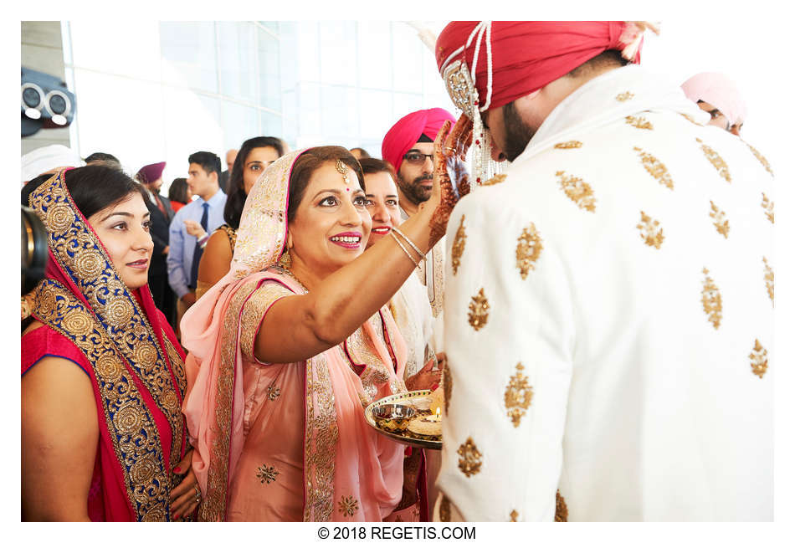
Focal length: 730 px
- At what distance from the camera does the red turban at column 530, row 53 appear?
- It's about 0.99m away.
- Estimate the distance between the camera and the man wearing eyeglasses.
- It's roughly 2.32m from the lens.
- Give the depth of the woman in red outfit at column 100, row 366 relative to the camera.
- Approximately 1.29m.
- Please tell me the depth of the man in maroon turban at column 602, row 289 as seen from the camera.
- Looks like 0.87m.
